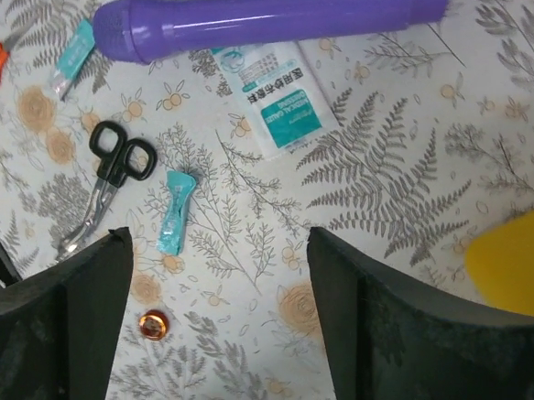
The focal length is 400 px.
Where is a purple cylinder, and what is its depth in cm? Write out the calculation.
Pixel: (148, 28)
Edges: (95, 31), (444, 11)
Apparent size = sqrt((444 - 95)^2 + (31 - 11)^2) = 350 px
Physical size: about 22.9 cm
Distance from the camera = focal length * physical size / apparent size = 400 * 22.9 / 350 = 26.2 cm
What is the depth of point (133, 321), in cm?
36.1
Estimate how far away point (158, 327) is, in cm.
34.6
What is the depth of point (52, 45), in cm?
33.9
